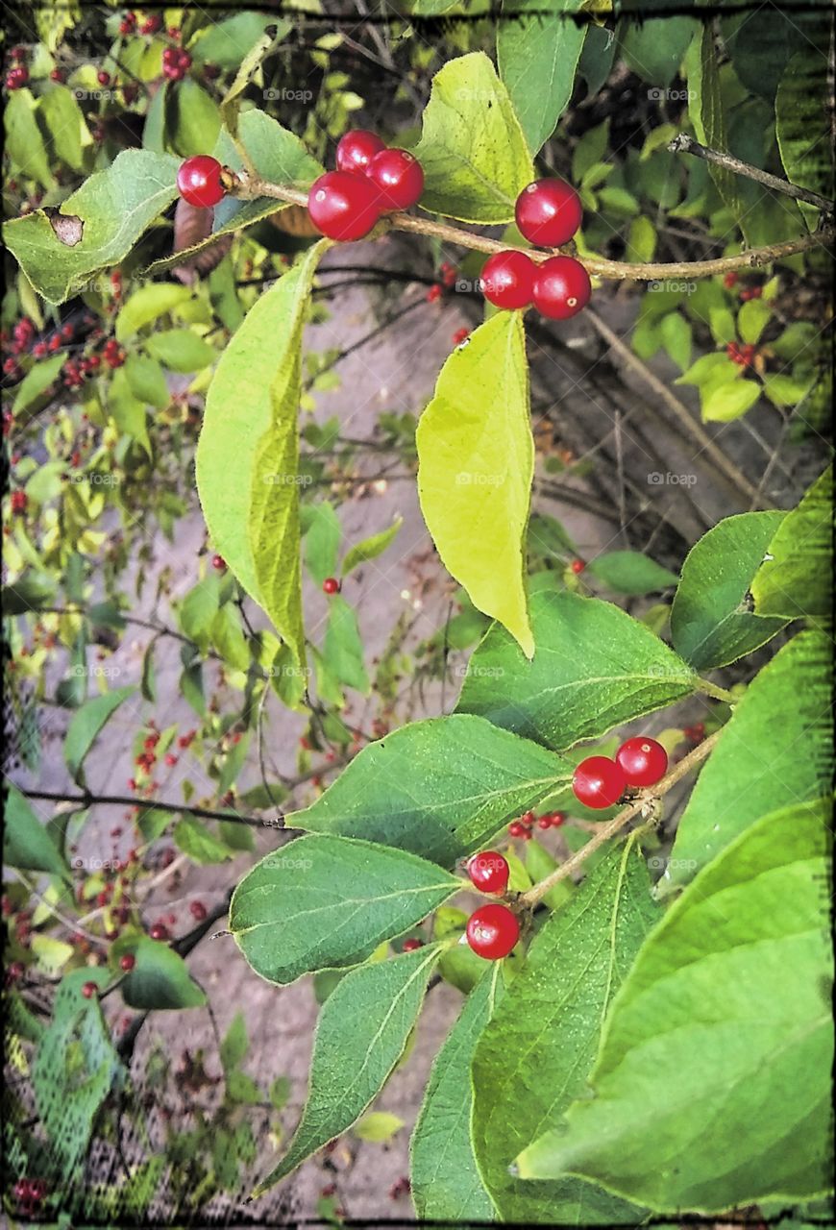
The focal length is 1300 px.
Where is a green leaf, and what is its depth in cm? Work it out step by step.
Location: (259, 451)
Opposite edges: (296, 661), (311, 247)
Span in the image = √((311 − 296)² + (661 − 247)²) = 414 px
Actual span ≈ 4.5 cm
Distance from the camera = focal length × actual span ÷ span in the image = 1300 × 4.5 ÷ 414 = 14.1 cm
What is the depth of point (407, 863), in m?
0.173
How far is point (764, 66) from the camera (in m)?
0.203
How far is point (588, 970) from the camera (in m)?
0.160
